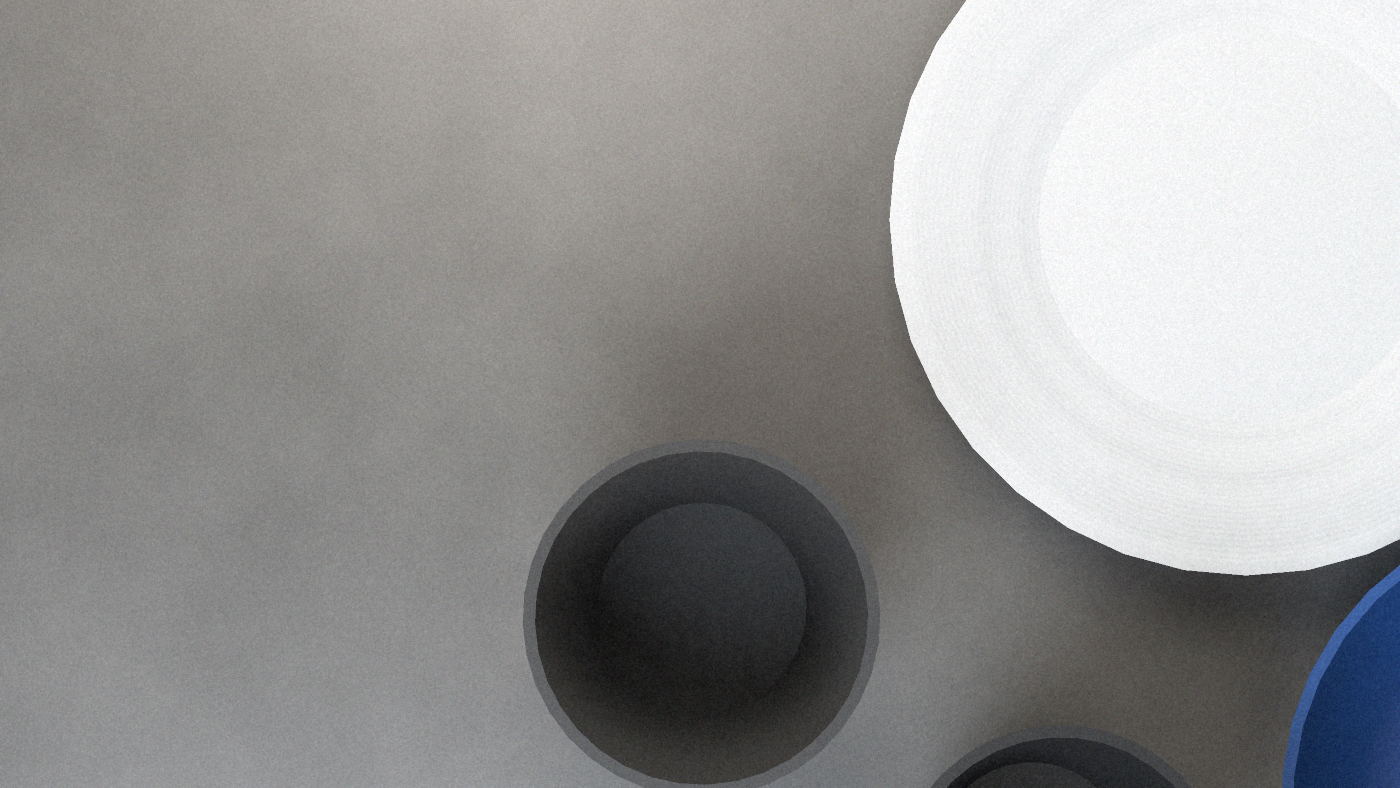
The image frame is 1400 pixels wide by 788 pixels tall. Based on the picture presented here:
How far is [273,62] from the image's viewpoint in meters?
1.06

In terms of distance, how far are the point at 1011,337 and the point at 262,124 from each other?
206mm

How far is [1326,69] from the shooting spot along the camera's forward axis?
1053 millimetres

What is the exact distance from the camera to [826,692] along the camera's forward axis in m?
0.99

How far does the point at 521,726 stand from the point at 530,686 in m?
0.01

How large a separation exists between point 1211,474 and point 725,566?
0.13 m

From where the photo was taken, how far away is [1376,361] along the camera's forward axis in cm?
105.2

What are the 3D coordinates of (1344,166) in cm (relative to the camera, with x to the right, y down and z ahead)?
(17.0, -6.0, 105.3)

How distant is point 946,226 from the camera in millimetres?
1042

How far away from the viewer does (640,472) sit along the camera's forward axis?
0.99 meters

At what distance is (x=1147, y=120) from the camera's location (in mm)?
1053

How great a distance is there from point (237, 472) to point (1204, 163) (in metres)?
0.27

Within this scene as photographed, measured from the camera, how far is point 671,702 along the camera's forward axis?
105.0cm

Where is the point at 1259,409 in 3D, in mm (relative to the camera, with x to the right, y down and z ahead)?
(147, 4, 1052)

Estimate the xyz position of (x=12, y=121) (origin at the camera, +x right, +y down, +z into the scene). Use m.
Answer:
(-0.182, -0.072, 1.058)

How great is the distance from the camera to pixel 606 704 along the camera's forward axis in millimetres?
1013

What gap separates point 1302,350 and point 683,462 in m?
0.18

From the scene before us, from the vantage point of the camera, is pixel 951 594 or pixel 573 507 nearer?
pixel 573 507

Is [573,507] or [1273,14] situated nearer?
[573,507]

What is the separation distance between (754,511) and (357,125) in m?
0.15
